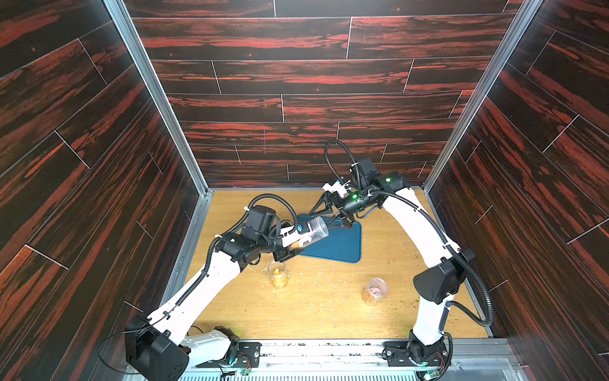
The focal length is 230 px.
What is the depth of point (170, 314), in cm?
41.6
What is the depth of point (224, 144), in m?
1.028
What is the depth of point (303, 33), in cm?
71.3
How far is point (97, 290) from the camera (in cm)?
62.9
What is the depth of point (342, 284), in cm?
90.2
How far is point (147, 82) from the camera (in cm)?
81.6
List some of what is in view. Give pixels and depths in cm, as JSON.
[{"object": "clear jar with pink cookie", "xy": [376, 291], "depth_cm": 83.7}]
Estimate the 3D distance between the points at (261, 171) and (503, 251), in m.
1.018
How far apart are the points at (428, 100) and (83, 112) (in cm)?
108.8
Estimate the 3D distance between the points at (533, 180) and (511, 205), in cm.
10.2
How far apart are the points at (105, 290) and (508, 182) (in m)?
1.262
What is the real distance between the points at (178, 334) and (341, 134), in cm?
88.5
